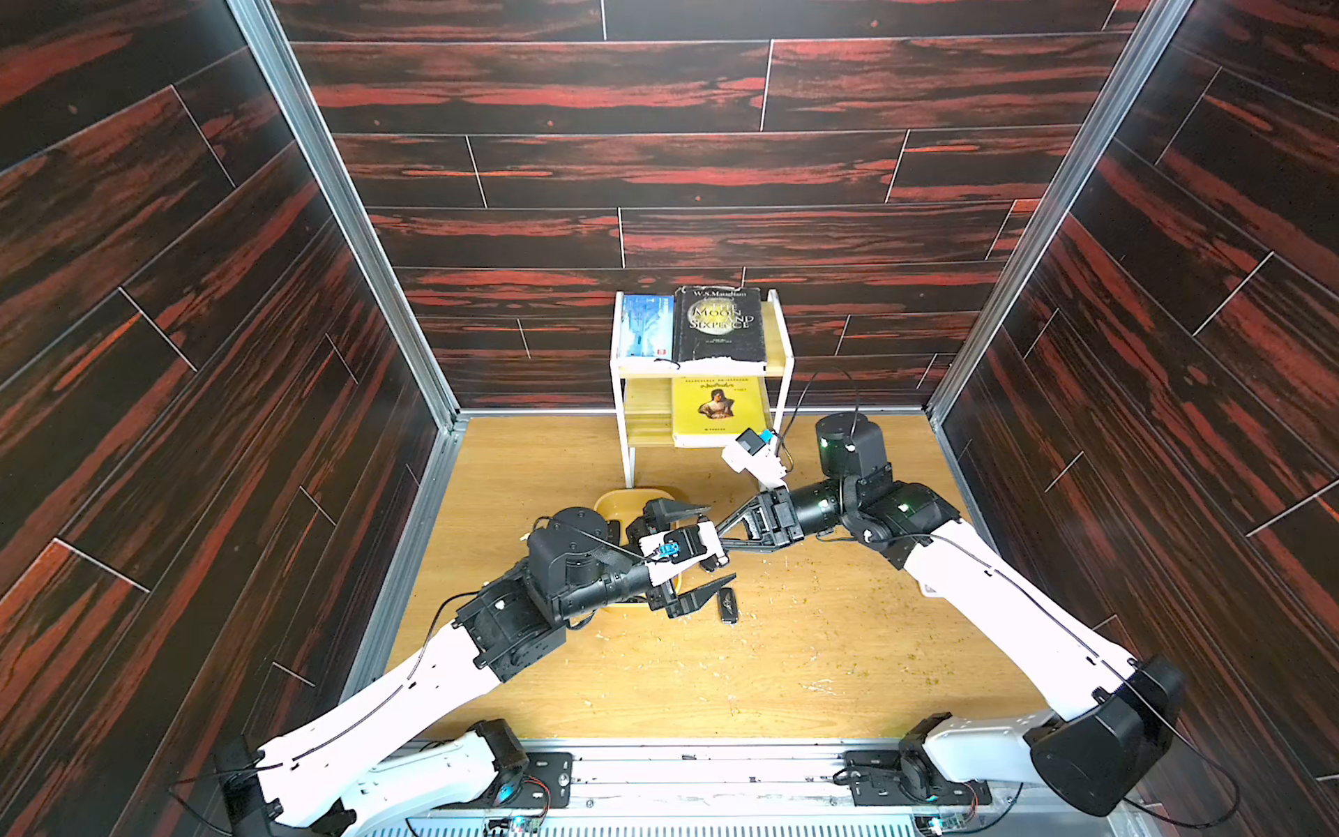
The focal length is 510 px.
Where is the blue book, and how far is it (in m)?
(649, 321), 0.894 m
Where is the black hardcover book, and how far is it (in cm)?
(710, 322), 88.4 cm
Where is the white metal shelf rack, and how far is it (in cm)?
(643, 389), 107.6 cm
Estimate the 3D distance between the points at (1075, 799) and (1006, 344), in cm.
84.3
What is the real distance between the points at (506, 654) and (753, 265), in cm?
79.9
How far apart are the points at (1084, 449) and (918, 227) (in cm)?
46.1
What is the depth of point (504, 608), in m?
0.486
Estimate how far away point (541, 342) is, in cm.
107.8
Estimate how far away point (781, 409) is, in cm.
89.5
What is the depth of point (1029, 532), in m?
0.951
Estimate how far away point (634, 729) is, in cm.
80.5
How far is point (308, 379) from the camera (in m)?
0.792
